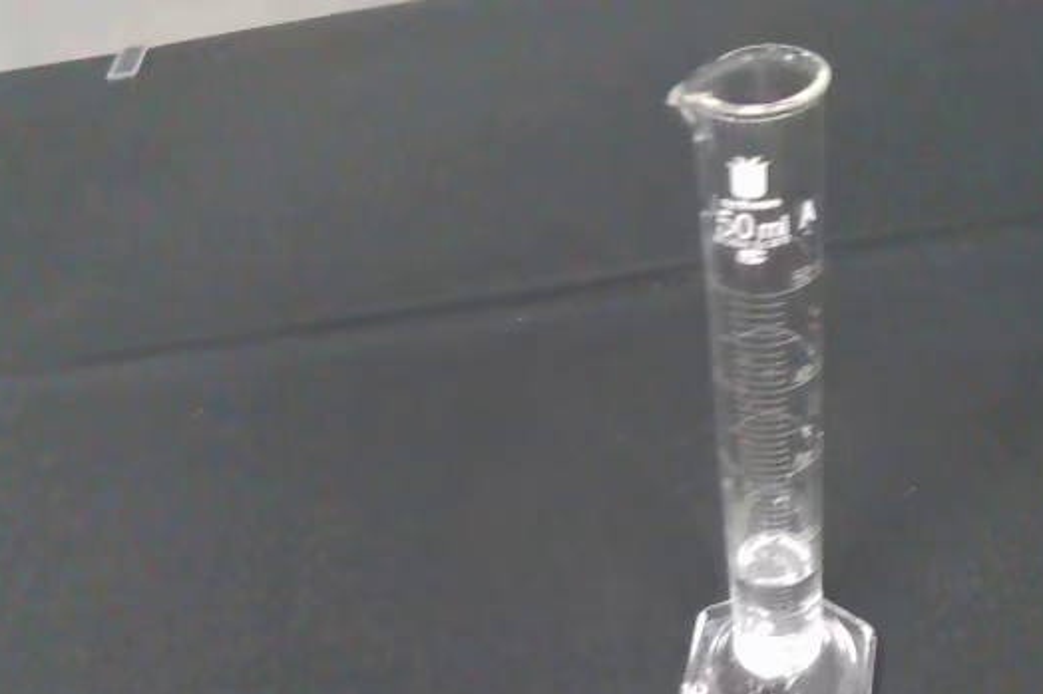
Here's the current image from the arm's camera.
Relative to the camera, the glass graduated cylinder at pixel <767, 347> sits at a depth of 280mm.
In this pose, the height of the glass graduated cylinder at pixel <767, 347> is 149mm.
